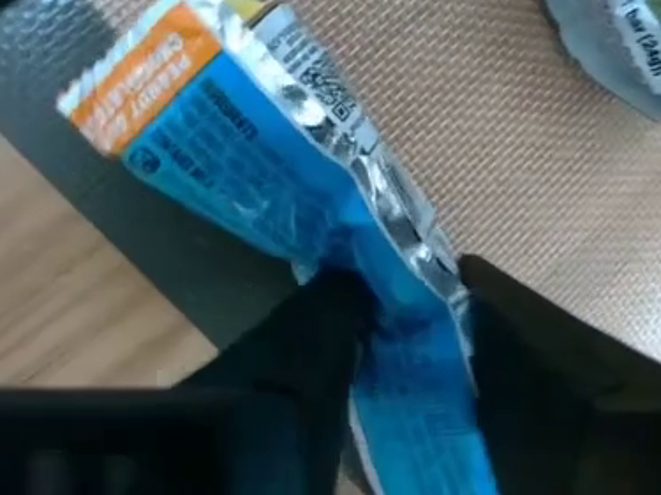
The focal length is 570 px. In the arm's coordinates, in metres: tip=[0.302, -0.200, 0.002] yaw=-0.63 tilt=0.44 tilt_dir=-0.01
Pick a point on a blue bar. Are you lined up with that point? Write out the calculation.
Blue bar: pixel (252, 162)
Spot straight below the gripper: (378, 265)
Error right in the image ≈ -0.032 m
Error up in the image ≈ 0.025 m
Image right, in the arm's axes = (cos(yaw), sin(yaw)) = (cos(-0.63), sin(-0.63)) = (0.808, -0.589)
Image up, in the arm's axes = (-sin(yaw), cos(yaw)) = (0.589, 0.808)
Move = error right × image right + error up × image up = -0.032 × (0.808, -0.589) + 0.025 × (0.589, 0.808) = (-0.011, 0.039) m
Goal = tip + move = (0.302, -0.200) + (-0.011, 0.039) = (0.291, -0.161) m
Length of the move = √((-0.011)² + 0.039²) = 0.041 m
Lined up (within 0.02 m)? 0.041 ≥ 0.02, so no
